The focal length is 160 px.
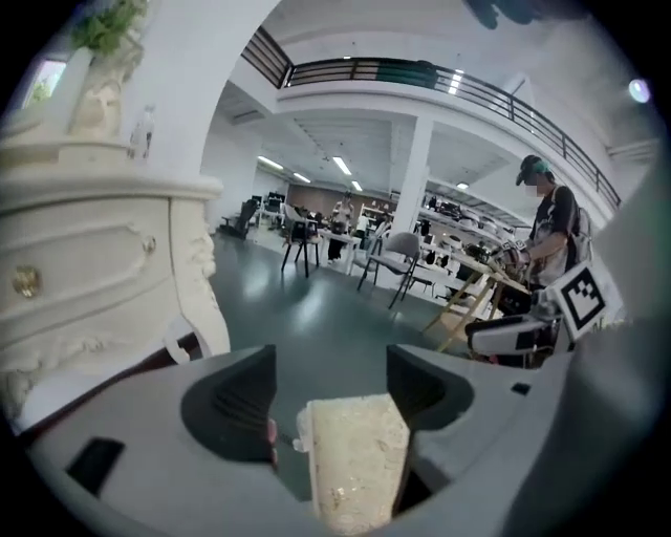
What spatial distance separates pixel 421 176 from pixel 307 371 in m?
2.297

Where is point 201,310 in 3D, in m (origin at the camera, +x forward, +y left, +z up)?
(0.253, 0.263, -0.083)

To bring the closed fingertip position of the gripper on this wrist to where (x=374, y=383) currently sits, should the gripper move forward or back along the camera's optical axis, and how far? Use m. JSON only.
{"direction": "forward", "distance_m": 0.607}

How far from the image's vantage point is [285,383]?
24.42 inches

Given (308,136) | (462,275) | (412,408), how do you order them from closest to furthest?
(412,408), (462,275), (308,136)

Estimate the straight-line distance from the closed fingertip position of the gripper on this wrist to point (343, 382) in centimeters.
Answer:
78.2

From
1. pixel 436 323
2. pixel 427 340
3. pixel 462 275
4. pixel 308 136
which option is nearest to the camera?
pixel 427 340

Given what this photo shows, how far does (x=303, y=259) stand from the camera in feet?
8.366

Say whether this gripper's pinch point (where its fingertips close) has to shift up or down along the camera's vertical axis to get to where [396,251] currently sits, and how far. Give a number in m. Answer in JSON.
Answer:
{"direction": "up", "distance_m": 0.267}

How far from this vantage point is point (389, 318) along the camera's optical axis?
4.583ft

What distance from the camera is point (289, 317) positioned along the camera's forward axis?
110.8cm

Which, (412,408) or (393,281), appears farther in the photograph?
(393,281)

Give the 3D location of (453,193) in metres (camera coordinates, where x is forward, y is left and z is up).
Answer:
(1.928, -1.775, 1.139)

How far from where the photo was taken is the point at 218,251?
6.537 feet

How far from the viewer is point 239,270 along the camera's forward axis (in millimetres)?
1619

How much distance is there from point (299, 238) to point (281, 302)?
77.8cm

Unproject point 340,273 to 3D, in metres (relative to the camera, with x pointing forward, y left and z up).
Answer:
(2.309, -0.073, -0.060)

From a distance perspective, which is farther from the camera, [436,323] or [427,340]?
[436,323]

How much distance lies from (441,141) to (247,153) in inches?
166.69

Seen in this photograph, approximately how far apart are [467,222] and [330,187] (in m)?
4.372

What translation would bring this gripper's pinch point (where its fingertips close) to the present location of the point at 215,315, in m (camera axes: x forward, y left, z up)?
(0.176, 0.264, -0.045)

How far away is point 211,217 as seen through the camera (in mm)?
2579

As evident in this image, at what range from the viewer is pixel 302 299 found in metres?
1.394

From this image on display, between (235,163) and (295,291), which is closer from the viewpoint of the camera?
(295,291)

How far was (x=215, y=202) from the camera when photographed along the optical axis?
8.398 feet

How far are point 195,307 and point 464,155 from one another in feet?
13.519

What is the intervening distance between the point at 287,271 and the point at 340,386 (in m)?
1.505
